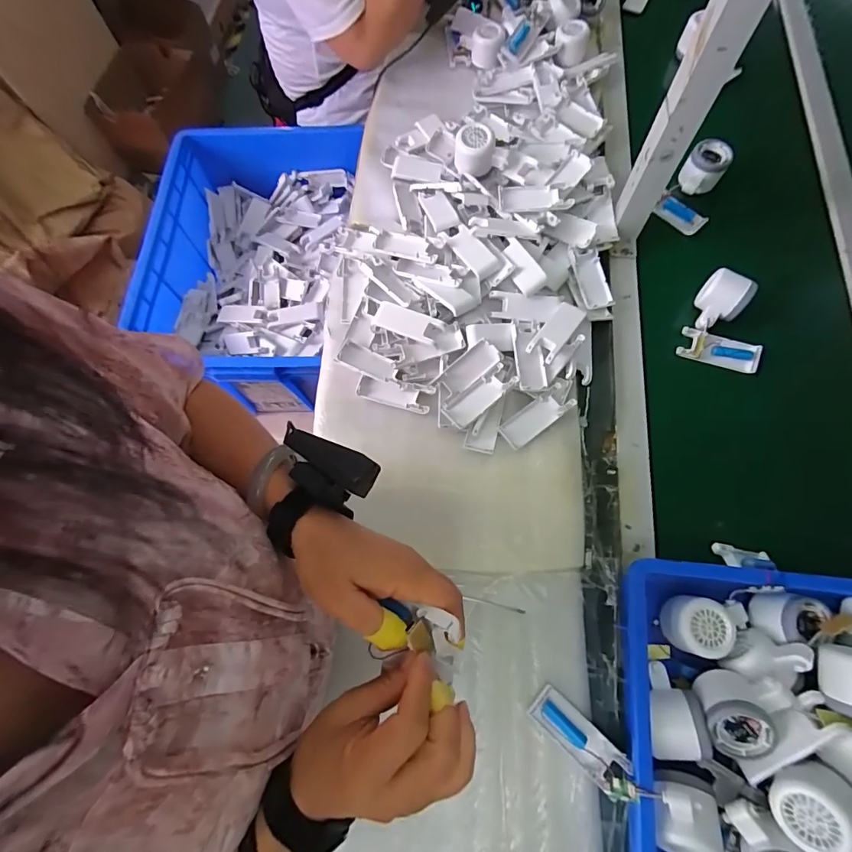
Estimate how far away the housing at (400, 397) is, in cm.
59.3
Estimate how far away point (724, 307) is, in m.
0.573
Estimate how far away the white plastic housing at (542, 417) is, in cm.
57.0
